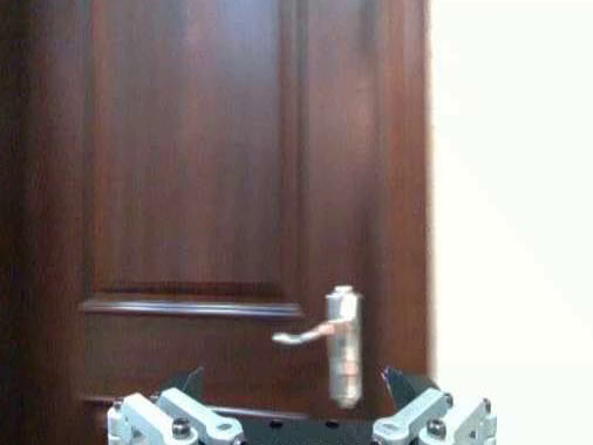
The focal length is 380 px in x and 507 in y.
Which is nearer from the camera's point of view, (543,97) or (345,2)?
(543,97)

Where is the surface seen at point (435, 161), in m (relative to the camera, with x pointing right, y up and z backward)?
(0.182, 0.060, -0.517)

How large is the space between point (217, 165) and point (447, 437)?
0.603m

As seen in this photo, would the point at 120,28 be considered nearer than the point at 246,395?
No

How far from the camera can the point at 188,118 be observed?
69.8 cm

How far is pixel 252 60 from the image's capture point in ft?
2.224

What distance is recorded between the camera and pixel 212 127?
27.08 inches

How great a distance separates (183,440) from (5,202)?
30.69 inches

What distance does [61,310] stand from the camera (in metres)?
0.729

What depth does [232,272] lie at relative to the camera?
671mm

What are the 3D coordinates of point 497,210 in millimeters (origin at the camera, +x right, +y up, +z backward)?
(255, 11, -499)

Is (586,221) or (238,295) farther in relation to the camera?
(238,295)

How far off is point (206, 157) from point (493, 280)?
48.0cm

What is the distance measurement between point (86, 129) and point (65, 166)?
73 millimetres

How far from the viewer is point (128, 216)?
0.713 m

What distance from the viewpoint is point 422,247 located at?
49.5cm

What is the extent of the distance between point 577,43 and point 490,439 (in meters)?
0.488

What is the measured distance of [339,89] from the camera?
25.36 inches

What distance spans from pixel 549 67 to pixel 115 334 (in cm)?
76.3

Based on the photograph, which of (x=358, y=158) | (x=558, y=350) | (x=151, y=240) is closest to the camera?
(x=558, y=350)

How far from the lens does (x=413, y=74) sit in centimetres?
50.8

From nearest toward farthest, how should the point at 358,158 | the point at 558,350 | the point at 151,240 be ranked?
the point at 558,350 < the point at 358,158 < the point at 151,240

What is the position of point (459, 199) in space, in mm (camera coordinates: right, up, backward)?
(212, 22, -509)
